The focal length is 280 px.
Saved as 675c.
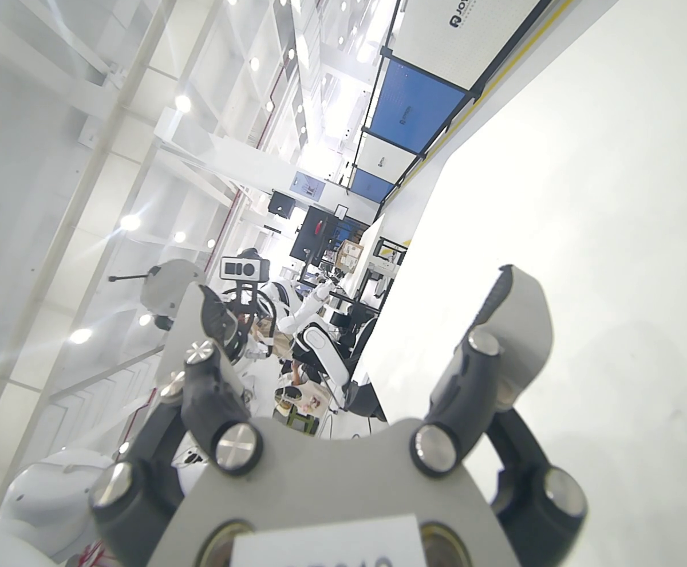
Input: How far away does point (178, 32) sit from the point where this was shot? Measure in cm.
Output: 376.3 centimeters
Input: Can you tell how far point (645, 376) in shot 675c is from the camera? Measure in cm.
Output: 14.0 centimeters
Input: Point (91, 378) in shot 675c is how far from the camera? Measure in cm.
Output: 458.6 centimeters
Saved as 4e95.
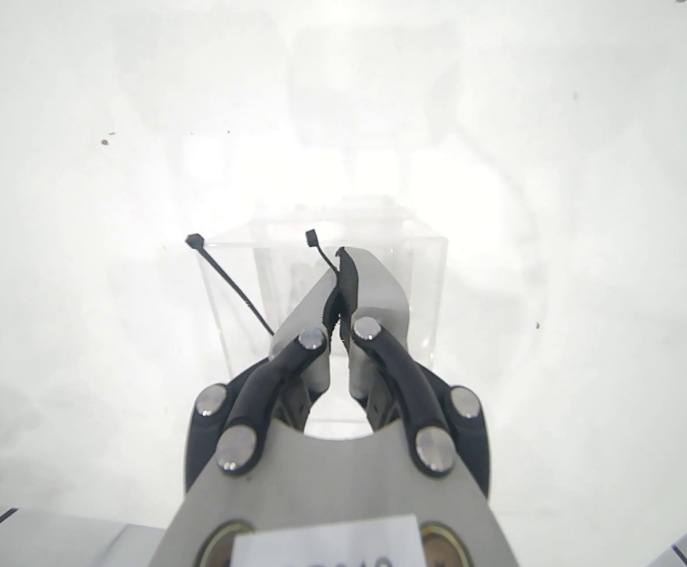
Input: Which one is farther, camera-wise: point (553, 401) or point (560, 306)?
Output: point (553, 401)
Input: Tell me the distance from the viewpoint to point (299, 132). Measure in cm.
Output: 10.9 centimeters
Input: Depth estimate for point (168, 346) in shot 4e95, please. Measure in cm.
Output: 16.9 centimeters
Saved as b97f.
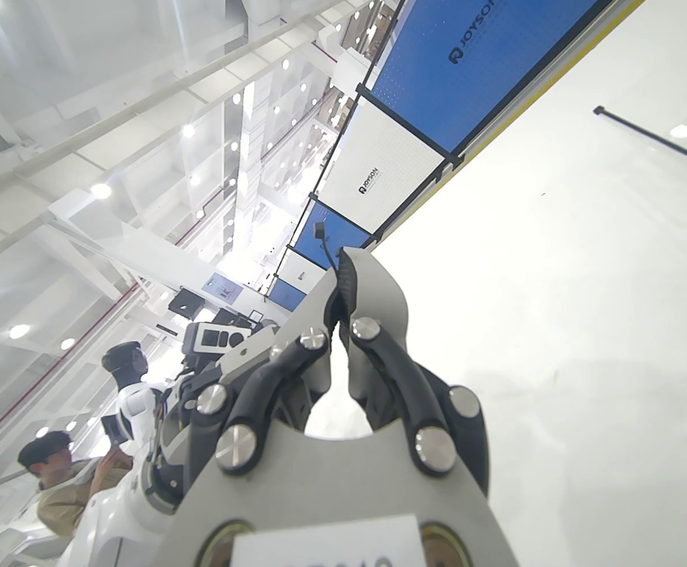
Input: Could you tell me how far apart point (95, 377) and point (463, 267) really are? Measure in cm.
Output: 1089.3 centimeters
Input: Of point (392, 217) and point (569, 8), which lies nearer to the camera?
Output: point (569, 8)
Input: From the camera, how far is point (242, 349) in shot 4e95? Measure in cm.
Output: 16.4 centimeters
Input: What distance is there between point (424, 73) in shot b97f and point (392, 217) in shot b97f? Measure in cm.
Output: 140.1 centimeters
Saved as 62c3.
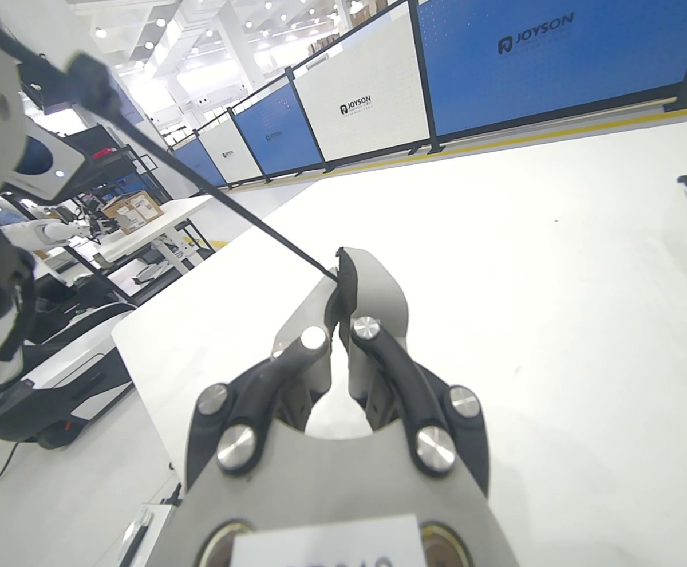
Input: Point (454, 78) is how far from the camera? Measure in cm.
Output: 182.1 centimeters
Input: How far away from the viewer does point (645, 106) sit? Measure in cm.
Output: 146.0 centimeters
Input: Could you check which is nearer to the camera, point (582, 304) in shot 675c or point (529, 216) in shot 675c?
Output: point (582, 304) in shot 675c
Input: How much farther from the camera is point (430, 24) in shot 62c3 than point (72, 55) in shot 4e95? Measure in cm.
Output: 157.7 centimeters
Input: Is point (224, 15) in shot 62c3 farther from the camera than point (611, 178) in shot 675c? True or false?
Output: true
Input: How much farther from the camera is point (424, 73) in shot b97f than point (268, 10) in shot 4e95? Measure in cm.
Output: 171.9 centimeters
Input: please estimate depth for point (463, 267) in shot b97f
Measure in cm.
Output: 29.8 centimeters
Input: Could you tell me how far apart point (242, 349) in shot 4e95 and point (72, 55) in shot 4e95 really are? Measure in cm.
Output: 15.8 centimeters
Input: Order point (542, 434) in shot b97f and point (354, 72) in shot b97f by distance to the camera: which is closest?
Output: point (542, 434) in shot b97f
